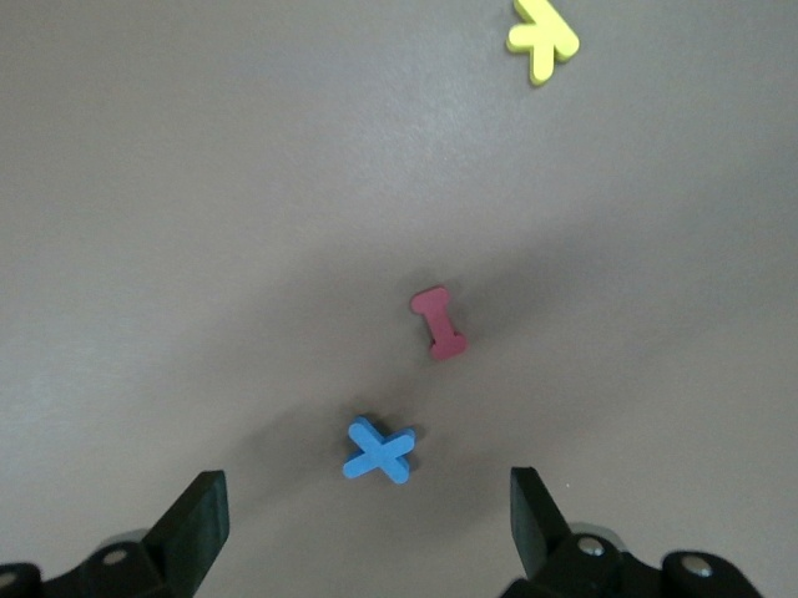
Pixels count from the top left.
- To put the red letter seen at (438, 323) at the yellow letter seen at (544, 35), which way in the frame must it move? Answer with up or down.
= up
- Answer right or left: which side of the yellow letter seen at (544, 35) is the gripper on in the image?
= left
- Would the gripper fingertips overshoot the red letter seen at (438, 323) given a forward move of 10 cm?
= Yep
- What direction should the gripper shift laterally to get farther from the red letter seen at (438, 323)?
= left
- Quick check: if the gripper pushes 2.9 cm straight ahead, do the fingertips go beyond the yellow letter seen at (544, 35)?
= Nope
